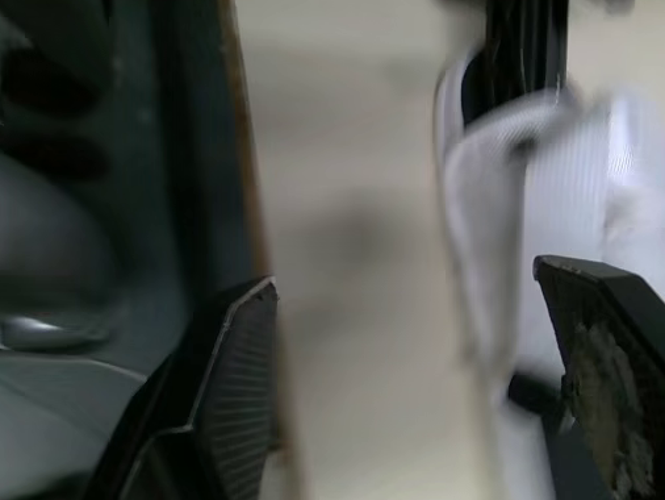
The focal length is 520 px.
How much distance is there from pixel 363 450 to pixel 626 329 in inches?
5.87

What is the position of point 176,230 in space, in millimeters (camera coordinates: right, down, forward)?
(-255, -31, 860)

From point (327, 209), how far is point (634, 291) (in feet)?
0.45

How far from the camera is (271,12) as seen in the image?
0.20 m

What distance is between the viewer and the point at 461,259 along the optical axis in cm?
22.4

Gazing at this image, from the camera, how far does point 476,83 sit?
21.6 centimetres

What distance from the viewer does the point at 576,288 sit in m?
0.08

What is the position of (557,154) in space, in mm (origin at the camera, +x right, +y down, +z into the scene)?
(82, -34, 180)

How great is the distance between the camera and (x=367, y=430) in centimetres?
19.9

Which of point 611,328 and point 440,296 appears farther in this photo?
point 440,296

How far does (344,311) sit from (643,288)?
13.5 centimetres

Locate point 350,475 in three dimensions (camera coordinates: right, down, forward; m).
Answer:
(0.007, 0.086, 0.194)

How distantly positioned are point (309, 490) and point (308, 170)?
0.12 meters

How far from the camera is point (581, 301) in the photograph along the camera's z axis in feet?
0.27

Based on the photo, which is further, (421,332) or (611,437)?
(421,332)

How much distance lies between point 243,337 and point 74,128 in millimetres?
870

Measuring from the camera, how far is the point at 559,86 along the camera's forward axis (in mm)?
194

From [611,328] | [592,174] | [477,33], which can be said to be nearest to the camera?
[611,328]

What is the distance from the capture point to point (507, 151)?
8.03 inches

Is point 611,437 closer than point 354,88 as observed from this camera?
Yes

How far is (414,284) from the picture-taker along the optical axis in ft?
0.71

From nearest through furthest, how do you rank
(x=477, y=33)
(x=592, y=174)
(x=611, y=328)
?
1. (x=611, y=328)
2. (x=592, y=174)
3. (x=477, y=33)
